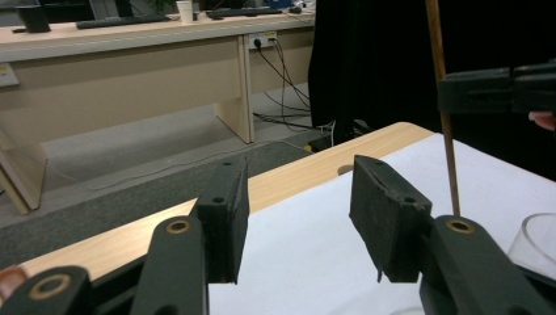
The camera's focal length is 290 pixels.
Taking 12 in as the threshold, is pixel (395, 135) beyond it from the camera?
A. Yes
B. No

A. Yes

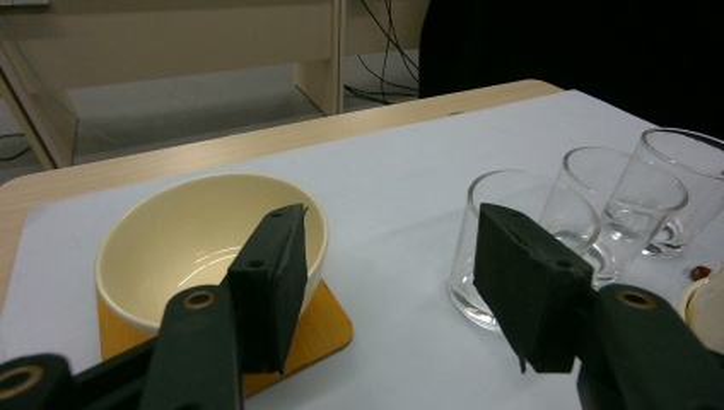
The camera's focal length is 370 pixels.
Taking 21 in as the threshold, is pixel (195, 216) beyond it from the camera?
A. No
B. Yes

A. No

